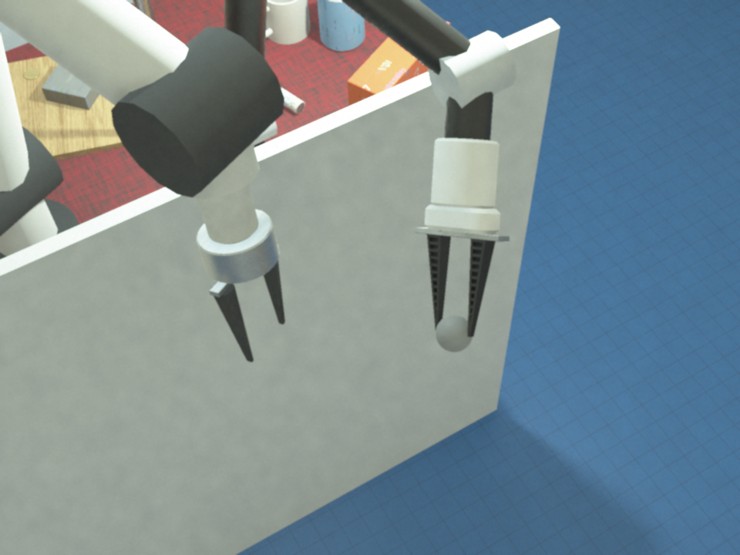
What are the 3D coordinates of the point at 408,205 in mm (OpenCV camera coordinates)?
(52, -98, 1375)

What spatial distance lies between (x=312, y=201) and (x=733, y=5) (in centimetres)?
198.8

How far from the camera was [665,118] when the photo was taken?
2563mm

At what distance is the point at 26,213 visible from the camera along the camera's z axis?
133.8 centimetres

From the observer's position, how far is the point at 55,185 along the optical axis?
1.342 metres

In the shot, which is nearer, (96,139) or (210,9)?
(96,139)

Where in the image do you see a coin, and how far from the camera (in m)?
(31,74), 1.641 m

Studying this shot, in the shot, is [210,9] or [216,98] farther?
[210,9]

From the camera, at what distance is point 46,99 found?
1607mm

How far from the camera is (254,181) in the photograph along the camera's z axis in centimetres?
117.1

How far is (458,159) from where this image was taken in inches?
40.67

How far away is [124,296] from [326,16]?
643 millimetres

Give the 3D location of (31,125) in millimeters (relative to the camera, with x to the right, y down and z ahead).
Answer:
(-529, -238, 1580)

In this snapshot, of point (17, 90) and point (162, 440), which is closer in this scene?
point (162, 440)

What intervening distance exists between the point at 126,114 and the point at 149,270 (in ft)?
1.036

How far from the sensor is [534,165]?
57.95 inches

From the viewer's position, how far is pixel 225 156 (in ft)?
3.018

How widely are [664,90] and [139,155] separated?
1.967 meters
